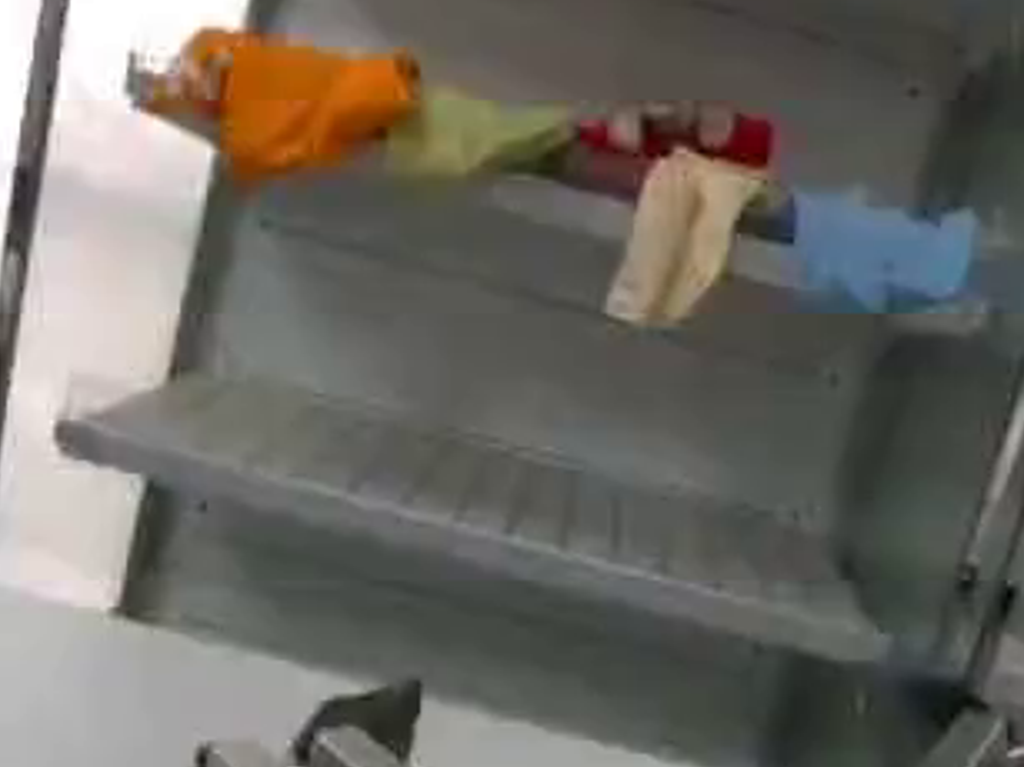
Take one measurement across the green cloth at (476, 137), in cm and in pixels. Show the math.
True size ≈ 16.5 cm
Edges: (394, 128), (559, 148)
Size in pixels = sqrt((559 - 394)^2 + (148 - 128)^2) = 166 px
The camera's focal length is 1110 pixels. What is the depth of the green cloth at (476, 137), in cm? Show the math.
Distance from the camera = focal length * true size / size in pixels = 1110 * 16.5 / 166 = 110.3 cm
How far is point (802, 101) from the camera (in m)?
1.415
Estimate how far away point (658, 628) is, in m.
1.523
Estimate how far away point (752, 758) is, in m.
1.555
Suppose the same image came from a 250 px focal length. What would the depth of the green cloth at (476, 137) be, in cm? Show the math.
Distance from the camera = focal length * true size / size in pixels = 250 * 16.5 / 166 = 24.8 cm
